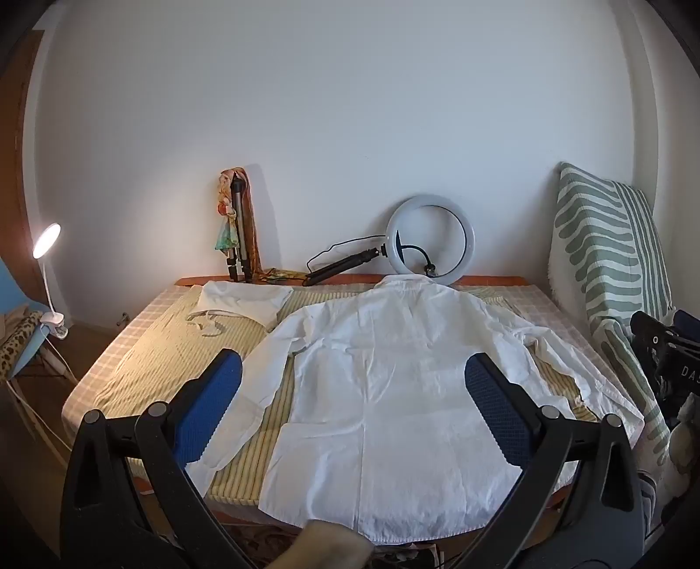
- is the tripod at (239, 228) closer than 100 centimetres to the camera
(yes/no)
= yes
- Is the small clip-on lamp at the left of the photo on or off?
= On
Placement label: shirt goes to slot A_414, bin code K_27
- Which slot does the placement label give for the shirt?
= The label gives slot A_414 for the shirt.
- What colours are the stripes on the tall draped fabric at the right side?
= Green and white
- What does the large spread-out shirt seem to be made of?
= It seems to be made of woven fabric, such as cotton.
